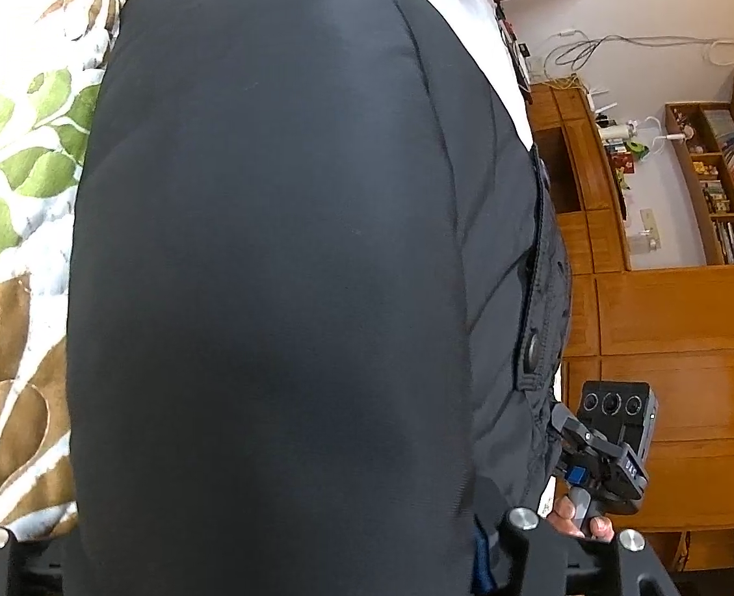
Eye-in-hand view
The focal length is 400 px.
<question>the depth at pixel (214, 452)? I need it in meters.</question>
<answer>It's about 0.050 m away.</answer>
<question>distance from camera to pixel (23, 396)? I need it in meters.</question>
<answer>0.062 m.</answer>
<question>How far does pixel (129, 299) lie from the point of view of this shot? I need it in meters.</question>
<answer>Maybe 0.058 m.</answer>
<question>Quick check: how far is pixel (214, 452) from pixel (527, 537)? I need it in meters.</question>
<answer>About 0.066 m.</answer>
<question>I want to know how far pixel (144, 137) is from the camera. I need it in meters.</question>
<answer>That's 0.067 m.</answer>
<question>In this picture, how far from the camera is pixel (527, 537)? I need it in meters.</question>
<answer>About 0.069 m.</answer>
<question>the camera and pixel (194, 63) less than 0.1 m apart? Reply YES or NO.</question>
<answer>YES.</answer>
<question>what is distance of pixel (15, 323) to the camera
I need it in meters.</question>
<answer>That's 0.063 m.</answer>
